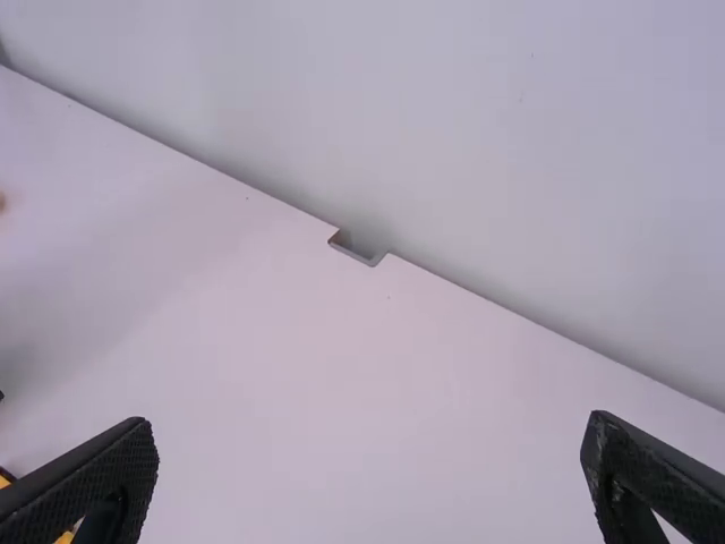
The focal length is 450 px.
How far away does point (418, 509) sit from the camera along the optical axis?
321 millimetres

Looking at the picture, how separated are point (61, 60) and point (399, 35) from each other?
23.80 inches

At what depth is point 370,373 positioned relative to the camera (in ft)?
1.30

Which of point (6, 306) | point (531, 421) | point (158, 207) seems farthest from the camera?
point (158, 207)

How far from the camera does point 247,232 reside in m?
0.51

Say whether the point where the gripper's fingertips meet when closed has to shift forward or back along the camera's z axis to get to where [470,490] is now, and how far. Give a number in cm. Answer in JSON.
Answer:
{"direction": "forward", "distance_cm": 23.8}

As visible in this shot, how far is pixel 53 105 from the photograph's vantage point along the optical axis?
670mm

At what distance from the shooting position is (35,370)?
0.37 m

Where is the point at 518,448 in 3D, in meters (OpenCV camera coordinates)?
(0.125, 0.139, 0.359)

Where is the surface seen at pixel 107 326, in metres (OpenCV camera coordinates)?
(-0.237, 0.046, 0.407)

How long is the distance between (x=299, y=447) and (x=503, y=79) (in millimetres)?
330

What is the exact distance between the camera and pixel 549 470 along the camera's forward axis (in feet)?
1.14

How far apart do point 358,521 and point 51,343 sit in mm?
306

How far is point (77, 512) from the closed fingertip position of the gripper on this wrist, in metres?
0.05

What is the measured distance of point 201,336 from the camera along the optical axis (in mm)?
409

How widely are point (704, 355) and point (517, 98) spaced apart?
28.2 centimetres

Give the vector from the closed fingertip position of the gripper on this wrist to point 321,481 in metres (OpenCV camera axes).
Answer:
(-0.033, 0.117, 0.235)

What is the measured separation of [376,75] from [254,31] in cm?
14.9

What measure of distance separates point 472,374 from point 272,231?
0.27 metres

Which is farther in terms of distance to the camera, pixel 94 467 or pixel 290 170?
pixel 290 170

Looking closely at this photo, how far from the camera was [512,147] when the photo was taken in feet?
1.24

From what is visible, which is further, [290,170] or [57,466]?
[290,170]

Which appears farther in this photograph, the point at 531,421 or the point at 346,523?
the point at 531,421

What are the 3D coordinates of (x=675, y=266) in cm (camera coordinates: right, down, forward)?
(25.5, -0.8, 36.0)

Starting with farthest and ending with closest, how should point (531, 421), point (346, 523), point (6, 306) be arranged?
point (6, 306) → point (531, 421) → point (346, 523)

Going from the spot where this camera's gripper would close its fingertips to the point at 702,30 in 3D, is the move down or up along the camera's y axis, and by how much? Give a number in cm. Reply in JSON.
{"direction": "up", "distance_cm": 18.6}

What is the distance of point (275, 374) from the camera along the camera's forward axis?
1.271ft
